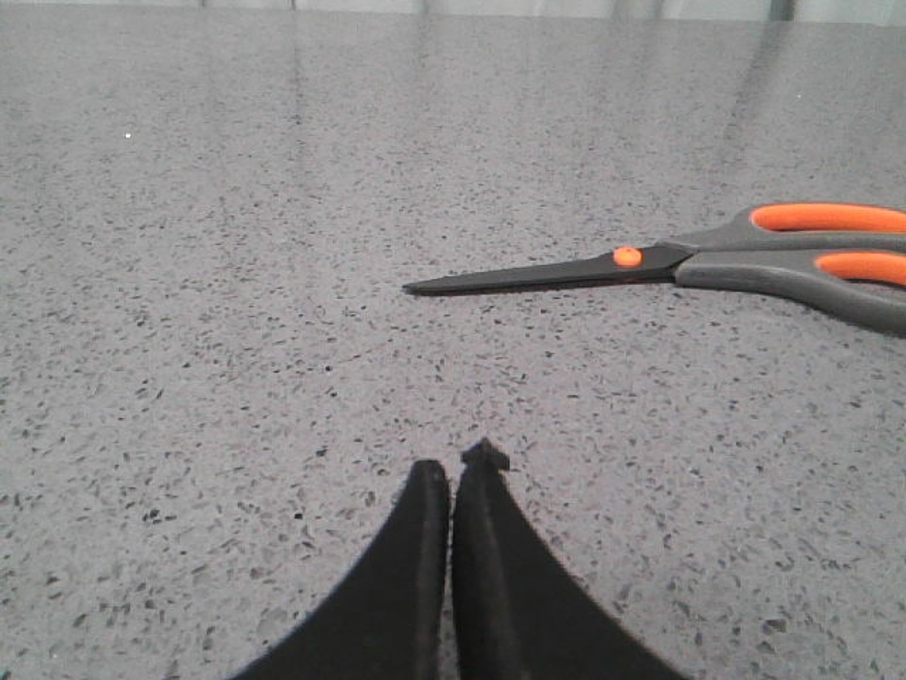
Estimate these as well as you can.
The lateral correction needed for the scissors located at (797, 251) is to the right.
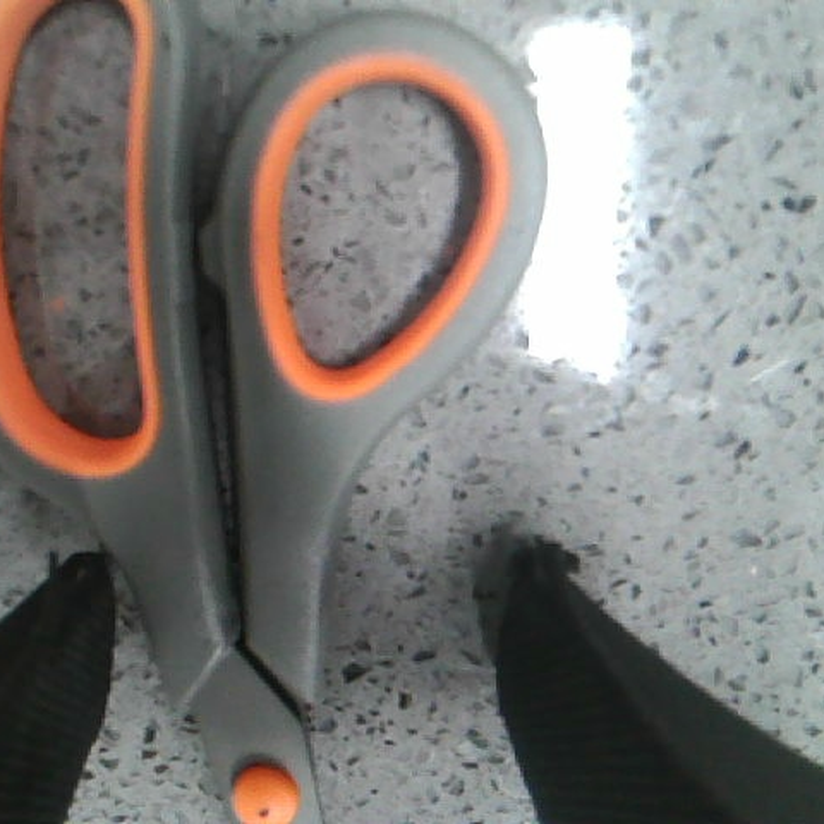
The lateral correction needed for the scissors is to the left.
